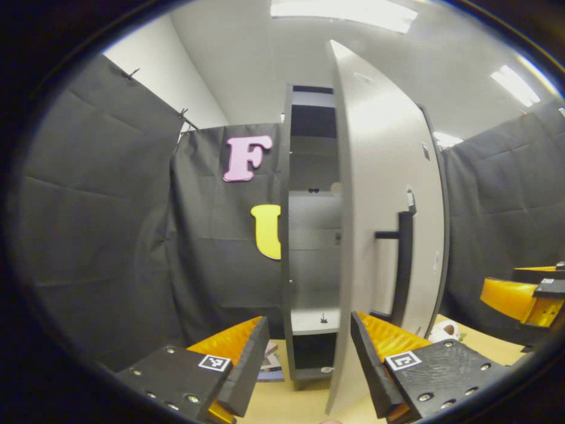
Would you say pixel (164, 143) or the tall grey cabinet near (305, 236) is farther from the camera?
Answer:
Pixel (164, 143), by depth.
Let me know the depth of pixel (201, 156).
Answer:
I'd say 305 mm.
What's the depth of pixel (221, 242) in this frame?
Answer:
261 mm or so.
